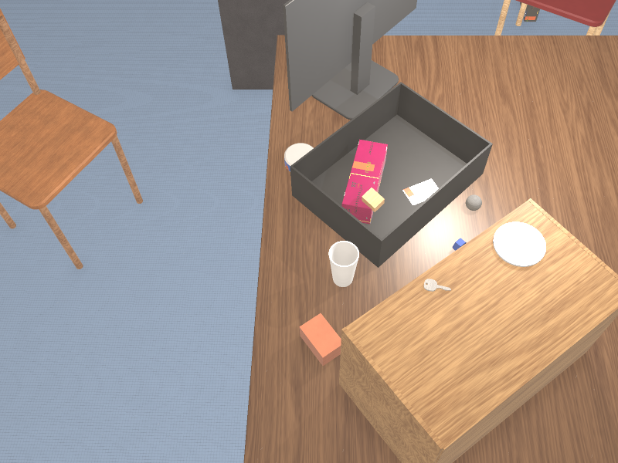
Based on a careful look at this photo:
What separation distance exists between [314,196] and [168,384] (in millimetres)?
1164

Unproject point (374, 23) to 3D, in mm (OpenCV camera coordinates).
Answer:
(174, -556, 1763)

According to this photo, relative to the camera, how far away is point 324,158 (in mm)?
1683

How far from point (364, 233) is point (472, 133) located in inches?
15.57

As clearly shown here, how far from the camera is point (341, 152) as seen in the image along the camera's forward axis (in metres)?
1.730

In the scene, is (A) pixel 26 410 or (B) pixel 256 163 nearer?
(A) pixel 26 410

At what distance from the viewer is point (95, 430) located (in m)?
2.321

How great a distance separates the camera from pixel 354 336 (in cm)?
117.6

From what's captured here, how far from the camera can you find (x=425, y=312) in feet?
3.936

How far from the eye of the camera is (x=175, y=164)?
296.2cm

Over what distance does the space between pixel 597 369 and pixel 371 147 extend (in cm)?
73.8

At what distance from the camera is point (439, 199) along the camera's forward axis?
62.56 inches

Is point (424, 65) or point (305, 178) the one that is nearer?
point (305, 178)

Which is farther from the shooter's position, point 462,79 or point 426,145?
point 462,79

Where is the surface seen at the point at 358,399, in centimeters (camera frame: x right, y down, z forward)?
(10.2, 34.3, 134.7)

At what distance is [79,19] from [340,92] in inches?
87.34

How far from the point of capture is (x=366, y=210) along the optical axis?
159.0 cm
